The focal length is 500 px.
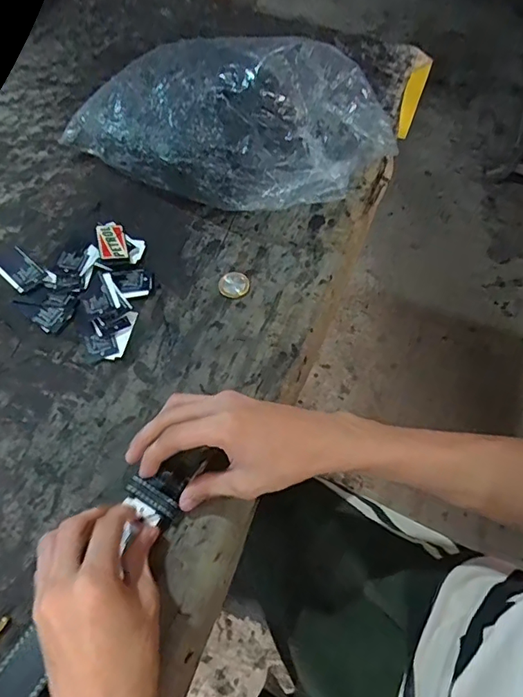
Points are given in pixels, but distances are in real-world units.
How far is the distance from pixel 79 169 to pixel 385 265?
3.482 feet

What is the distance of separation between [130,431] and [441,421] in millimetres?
1040

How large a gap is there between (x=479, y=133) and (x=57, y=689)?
1882mm

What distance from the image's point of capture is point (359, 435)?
36.7cm

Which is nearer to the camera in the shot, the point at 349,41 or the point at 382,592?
the point at 382,592

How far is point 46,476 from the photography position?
39.9 cm

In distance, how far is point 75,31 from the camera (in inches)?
26.22

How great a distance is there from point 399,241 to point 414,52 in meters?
0.93

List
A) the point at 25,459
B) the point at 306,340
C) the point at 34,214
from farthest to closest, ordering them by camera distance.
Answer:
the point at 34,214, the point at 306,340, the point at 25,459

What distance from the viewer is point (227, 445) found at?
13.68 inches

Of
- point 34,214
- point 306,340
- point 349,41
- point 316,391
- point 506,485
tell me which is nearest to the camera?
point 506,485

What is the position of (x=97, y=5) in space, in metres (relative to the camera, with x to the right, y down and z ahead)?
(-0.226, -0.475, 0.693)

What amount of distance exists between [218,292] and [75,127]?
244mm

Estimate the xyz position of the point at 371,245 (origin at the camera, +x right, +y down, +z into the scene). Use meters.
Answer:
(0.331, -0.312, 1.509)

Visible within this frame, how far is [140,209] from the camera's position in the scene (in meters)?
0.52

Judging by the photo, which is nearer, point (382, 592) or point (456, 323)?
point (382, 592)

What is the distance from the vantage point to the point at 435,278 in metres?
1.44

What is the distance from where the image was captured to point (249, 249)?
50.6 cm

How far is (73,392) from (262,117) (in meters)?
0.29

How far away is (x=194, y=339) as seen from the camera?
45.9 centimetres

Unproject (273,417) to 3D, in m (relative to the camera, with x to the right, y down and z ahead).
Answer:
(0.009, 0.049, 0.352)

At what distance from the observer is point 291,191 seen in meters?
0.47

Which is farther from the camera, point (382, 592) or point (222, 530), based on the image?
point (382, 592)
